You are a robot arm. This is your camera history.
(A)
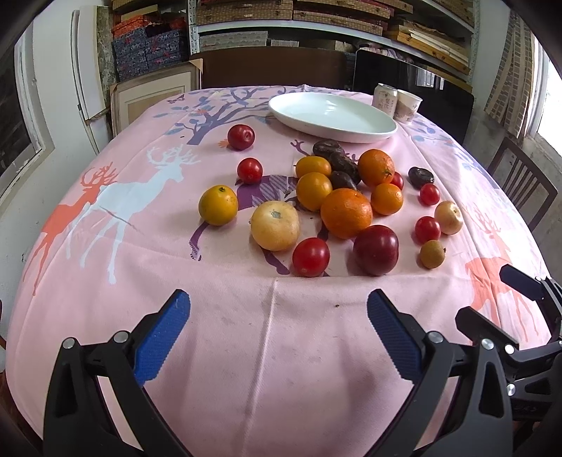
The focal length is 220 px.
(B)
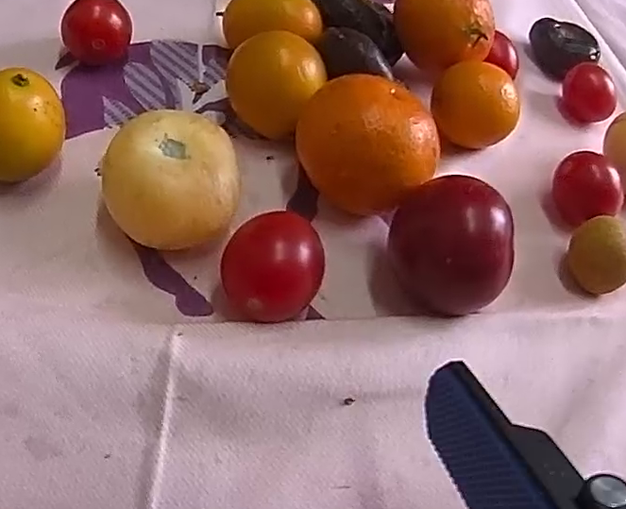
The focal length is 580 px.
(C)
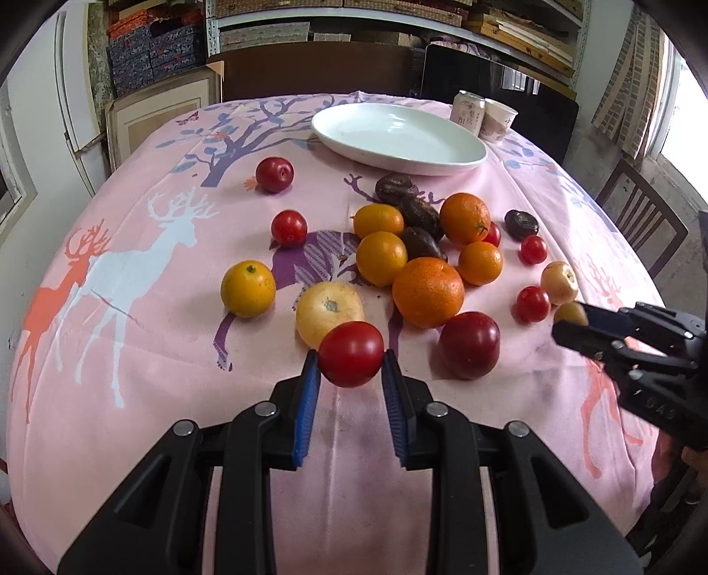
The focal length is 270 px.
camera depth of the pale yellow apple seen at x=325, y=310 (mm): 149
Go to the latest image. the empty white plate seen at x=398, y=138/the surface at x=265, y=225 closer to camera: surface at x=265, y=225
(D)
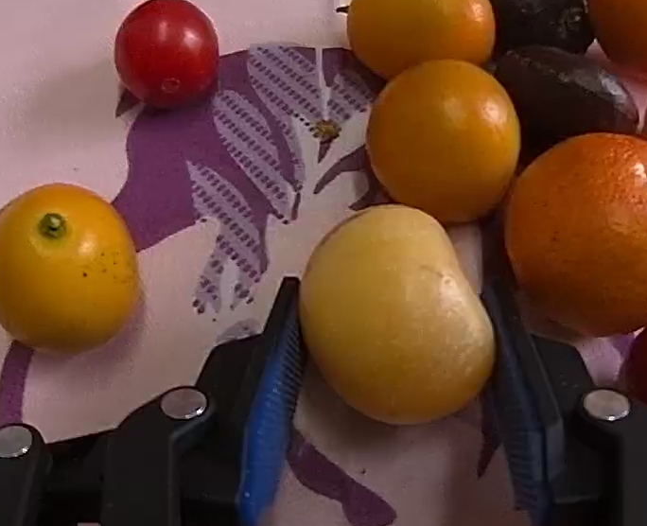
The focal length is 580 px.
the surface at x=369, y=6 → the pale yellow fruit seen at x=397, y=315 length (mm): 87
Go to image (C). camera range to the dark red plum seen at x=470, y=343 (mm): 137
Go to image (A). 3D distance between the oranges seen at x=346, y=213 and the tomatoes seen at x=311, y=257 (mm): 48
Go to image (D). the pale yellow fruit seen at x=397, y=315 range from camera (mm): 95
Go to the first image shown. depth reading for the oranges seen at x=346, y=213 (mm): 169
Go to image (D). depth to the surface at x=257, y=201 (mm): 147
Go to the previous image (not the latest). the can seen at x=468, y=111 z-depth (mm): 386
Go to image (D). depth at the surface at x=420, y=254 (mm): 99
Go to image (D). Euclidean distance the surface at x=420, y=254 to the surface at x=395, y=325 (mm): 13
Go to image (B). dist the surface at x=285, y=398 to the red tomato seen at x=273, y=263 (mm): 36
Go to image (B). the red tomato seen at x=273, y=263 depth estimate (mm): 152
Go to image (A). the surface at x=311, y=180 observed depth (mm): 200
